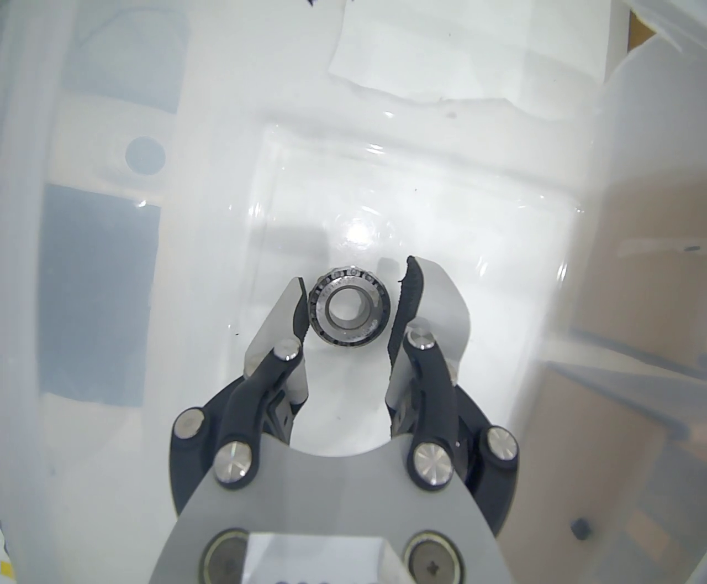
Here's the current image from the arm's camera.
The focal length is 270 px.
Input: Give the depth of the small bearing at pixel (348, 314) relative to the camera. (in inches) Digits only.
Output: 5.1
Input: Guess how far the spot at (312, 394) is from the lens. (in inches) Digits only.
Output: 5.6
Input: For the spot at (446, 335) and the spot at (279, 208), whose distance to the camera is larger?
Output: spot at (279, 208)
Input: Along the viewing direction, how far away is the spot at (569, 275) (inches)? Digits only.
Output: 5.3
